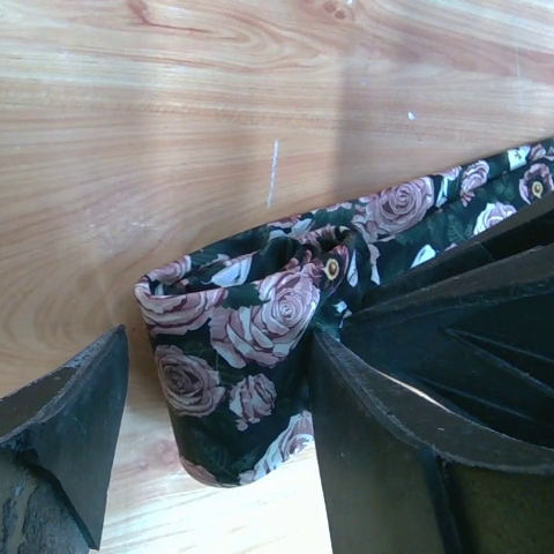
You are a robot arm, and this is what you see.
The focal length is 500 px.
The distance from the camera to the rose-printed fabric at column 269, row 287 is 0.131 metres.
The horizontal offset in the image from the tool tip to the rose-printed fabric is 0.014 metres to the right.
